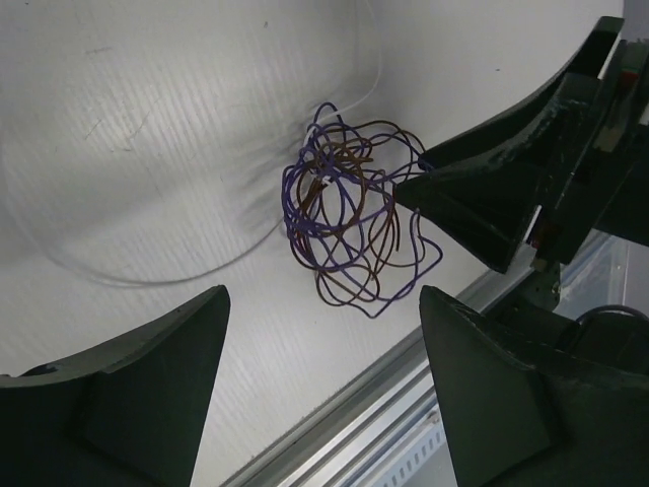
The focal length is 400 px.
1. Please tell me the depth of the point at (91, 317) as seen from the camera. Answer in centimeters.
20.3
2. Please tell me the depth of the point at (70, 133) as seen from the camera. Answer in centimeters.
17.9
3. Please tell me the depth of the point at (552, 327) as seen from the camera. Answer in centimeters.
39.5
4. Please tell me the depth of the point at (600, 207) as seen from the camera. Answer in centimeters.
16.8
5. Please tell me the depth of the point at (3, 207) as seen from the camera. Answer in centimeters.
17.2
